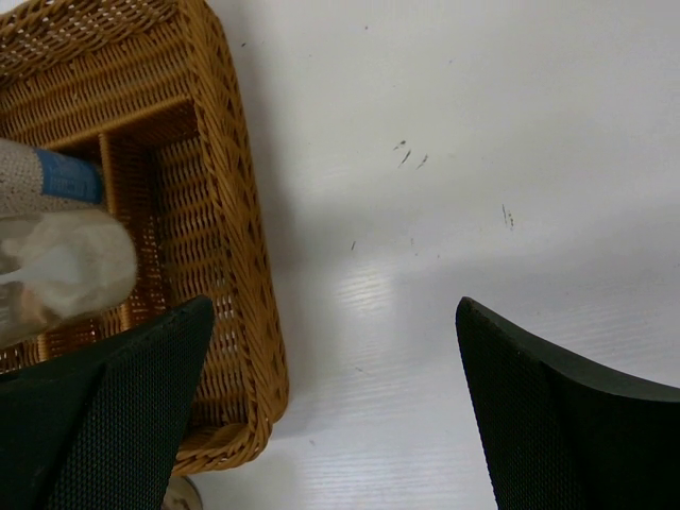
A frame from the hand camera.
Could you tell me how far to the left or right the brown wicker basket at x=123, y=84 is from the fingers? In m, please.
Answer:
Estimate: 0.207 meters left.
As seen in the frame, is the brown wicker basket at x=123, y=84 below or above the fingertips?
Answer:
The brown wicker basket at x=123, y=84 appears above the fingertips in the frame.
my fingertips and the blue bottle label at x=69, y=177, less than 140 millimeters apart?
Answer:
no
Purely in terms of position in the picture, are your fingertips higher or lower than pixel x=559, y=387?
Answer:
In the picture, the fingertips appear higher than pixel x=559, y=387.
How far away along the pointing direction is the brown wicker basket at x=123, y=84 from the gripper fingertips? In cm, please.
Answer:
About 28.4 centimeters, forward only.
